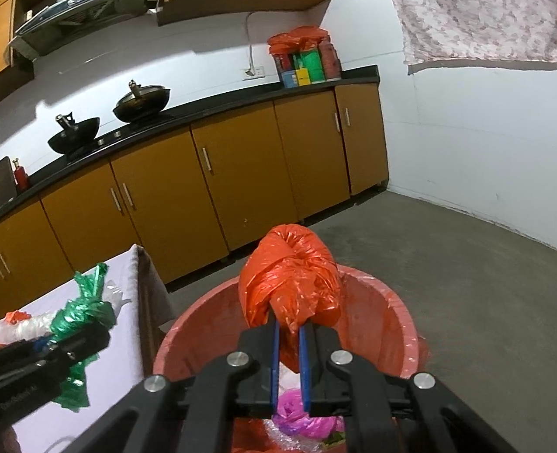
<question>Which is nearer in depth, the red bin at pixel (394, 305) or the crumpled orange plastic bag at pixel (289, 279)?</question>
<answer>crumpled orange plastic bag</answer>
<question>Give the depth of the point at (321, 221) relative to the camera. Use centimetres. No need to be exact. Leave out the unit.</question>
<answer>154</answer>
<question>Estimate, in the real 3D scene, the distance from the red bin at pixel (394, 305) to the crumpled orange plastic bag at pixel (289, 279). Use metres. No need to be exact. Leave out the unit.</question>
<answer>0.19</answer>
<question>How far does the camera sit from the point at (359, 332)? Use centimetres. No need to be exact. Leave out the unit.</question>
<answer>32</answer>
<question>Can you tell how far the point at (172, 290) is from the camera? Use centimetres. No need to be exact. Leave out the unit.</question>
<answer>125</answer>
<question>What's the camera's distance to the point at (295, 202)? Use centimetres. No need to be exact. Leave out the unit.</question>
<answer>141</answer>
